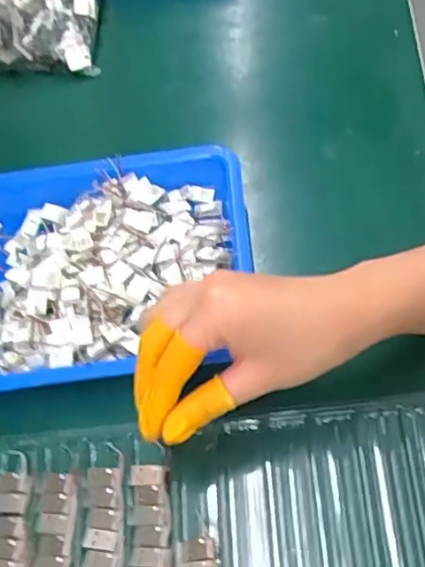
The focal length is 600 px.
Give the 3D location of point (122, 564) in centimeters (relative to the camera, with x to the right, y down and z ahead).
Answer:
(-5.2, 15.8, 31.6)

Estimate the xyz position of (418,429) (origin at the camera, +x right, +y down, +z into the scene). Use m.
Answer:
(0.123, 0.087, 0.338)

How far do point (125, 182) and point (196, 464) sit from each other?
217 millimetres

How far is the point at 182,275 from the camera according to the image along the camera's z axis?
40.7 centimetres

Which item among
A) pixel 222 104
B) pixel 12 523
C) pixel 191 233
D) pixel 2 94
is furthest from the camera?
pixel 2 94

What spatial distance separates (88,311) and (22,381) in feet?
0.202

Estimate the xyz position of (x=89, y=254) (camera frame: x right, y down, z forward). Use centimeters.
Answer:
(-8.1, -1.4, 43.0)

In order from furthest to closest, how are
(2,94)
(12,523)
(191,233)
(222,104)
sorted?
(2,94) → (222,104) → (191,233) → (12,523)

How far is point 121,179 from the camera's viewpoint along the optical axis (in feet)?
1.522

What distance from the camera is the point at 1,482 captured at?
0.356 meters

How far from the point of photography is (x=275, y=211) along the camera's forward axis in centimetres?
46.1

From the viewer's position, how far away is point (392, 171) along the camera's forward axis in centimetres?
46.2

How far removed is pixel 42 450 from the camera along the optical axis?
36.8cm

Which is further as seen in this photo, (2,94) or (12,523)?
(2,94)

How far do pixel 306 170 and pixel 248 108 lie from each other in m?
0.076

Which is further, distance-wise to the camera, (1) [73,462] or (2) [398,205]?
(2) [398,205]

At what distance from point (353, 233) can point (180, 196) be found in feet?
0.421

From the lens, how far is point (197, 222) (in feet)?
1.455

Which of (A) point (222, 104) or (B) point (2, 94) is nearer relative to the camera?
(A) point (222, 104)

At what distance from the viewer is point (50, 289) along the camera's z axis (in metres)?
0.413

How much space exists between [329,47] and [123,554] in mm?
441

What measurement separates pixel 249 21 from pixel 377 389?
1.199 feet

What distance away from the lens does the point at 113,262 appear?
42.2 centimetres
